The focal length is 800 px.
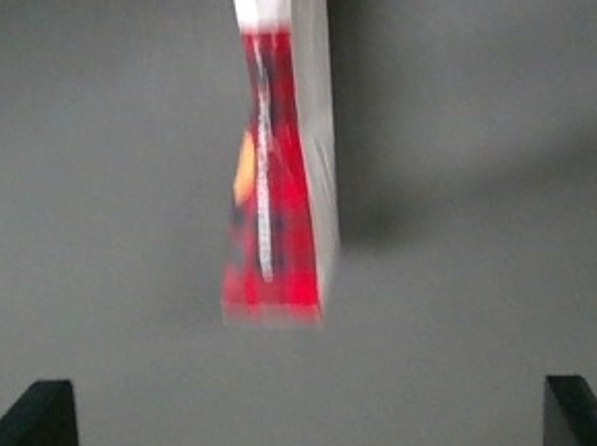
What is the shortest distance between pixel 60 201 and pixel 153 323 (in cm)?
8.3

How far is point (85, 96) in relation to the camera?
426mm

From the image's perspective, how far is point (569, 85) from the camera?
14.97 inches

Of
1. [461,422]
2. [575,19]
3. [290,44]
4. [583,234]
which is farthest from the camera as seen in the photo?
[461,422]

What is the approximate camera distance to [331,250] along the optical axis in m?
0.38

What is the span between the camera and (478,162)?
1.307 ft

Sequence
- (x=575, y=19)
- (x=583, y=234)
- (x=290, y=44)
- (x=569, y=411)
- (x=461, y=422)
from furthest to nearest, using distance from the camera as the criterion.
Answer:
(x=461, y=422) → (x=583, y=234) → (x=575, y=19) → (x=290, y=44) → (x=569, y=411)

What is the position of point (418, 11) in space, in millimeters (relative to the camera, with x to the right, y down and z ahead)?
(59, -104, 383)

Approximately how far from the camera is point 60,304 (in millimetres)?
461

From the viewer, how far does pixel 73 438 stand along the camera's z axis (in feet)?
0.51

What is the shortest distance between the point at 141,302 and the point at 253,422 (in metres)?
0.09

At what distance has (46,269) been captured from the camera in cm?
45.7

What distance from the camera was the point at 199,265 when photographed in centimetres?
44.0

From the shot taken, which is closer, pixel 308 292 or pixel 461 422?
pixel 308 292

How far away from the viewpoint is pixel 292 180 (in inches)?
12.29

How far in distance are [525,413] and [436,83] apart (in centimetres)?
18.2

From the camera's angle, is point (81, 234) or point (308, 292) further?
point (81, 234)

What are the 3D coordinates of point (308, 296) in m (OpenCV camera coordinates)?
(0.005, 0.029, 0.328)

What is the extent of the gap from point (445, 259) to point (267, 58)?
169 mm

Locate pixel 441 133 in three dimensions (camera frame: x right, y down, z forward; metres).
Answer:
(0.072, -0.045, 0.398)

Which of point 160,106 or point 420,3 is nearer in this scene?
point 420,3

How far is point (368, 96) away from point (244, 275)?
0.12 m

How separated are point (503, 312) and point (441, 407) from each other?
6.3cm
